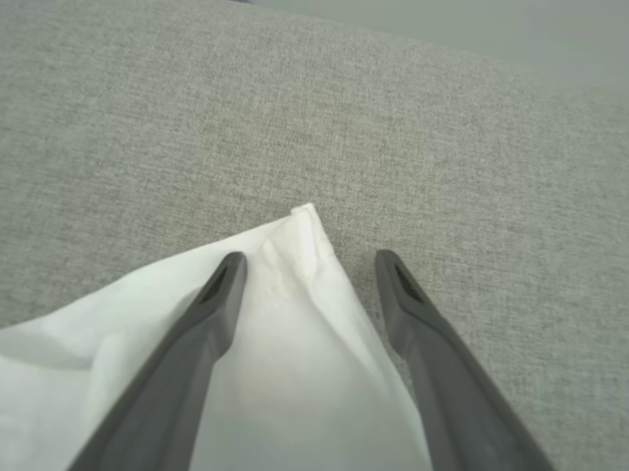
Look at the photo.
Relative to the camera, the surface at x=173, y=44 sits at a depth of 132 millimetres.
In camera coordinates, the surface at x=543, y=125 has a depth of 159 millimetres.
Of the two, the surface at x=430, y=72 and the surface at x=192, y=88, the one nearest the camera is the surface at x=192, y=88.
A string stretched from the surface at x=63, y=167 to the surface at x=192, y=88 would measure 56 millimetres.
